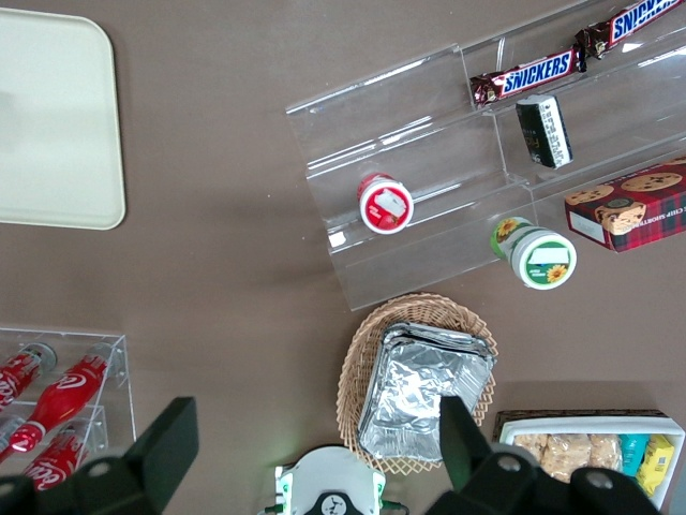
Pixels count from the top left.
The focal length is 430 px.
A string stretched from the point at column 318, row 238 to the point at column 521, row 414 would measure forty-four centimetres.
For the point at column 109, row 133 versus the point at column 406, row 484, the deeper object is the point at column 406, row 484.
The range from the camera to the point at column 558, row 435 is sixty-eight centimetres.
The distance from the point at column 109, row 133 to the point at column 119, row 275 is nineteen centimetres.
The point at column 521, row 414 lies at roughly sixty-nine centimetres from the camera.
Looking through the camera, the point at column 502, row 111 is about fifty-three centimetres away.
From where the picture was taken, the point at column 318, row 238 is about sixty centimetres away.
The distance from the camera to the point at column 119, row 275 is sixty centimetres.
